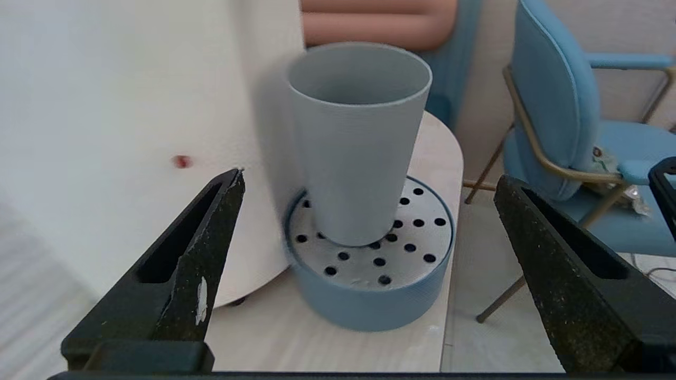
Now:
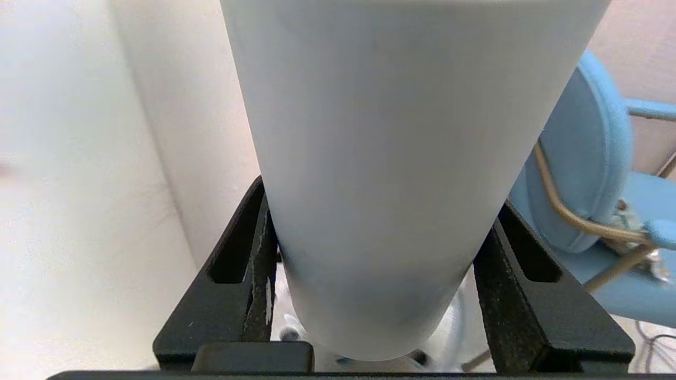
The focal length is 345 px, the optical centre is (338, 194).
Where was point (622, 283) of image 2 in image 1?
[607, 220]
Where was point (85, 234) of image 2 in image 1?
hidden
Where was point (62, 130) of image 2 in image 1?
[216, 136]
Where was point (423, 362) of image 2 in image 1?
[430, 258]
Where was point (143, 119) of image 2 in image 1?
[251, 125]
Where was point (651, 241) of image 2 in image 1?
[624, 180]
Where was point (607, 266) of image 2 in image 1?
[591, 207]
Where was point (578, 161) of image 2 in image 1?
[555, 118]
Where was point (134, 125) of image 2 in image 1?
[247, 129]
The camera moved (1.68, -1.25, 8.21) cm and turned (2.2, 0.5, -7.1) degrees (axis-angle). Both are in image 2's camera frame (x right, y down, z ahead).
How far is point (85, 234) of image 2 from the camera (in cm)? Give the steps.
In image 1: hidden, so can't triangulate
Depth by eye: about 11.5 cm
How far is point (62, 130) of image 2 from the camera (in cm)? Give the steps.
In image 1: (216, 136)
Lens distortion: small
With the camera's turn undone = (216, 136) rotated by (-2.2, -0.5, 7.1) degrees = (221, 135)
Disparity in x = 221 - 62 = 159 px
Pixels from centre = 221 - 338 = -117 px
Depth = (focal length * move right - pixels from centre * move ahead) / disparity = (345 * 1.68 - (-117) * 8.21) / 159 = (579.6 - (-960.57)) / 159 = 1540.17 / 159 = 9.7 cm
